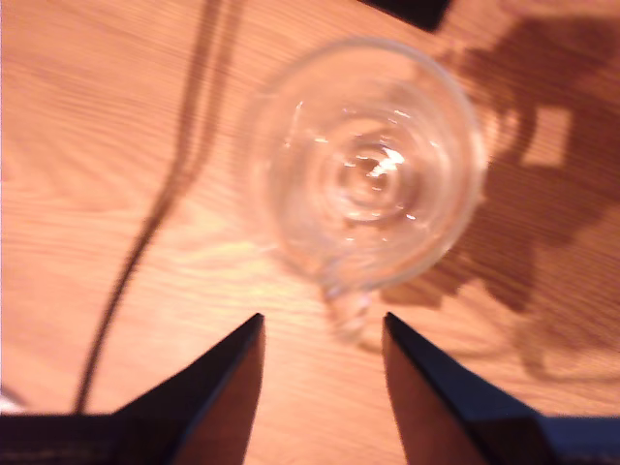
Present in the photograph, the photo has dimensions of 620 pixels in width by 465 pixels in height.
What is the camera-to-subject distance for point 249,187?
0.233 meters

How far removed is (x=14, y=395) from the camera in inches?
10.30

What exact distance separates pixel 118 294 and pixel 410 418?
0.638 feet

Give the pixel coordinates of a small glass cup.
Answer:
(373, 165)

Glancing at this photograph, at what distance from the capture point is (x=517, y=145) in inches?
8.38

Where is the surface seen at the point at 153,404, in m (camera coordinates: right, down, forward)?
(-0.030, 0.032, 0.082)

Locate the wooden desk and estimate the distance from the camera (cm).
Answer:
[88, 127], 24.4 cm

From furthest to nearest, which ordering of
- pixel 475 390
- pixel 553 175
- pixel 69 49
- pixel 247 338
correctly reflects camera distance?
pixel 69 49 → pixel 553 175 → pixel 247 338 → pixel 475 390

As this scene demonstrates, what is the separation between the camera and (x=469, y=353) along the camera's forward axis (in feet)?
0.727

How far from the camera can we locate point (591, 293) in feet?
0.695

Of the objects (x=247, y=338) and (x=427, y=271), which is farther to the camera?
(x=427, y=271)

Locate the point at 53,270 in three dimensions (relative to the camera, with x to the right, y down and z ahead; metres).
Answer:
(-0.149, 0.022, 0.252)

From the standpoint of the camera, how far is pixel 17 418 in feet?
0.189

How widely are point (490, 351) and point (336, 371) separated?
0.078 m

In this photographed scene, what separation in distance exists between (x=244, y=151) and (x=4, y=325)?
0.579ft

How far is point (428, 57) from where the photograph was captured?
0.216 metres

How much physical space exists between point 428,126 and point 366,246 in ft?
0.221

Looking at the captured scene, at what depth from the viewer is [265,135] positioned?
23.0 cm

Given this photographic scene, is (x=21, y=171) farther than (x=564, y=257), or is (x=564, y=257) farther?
(x=21, y=171)
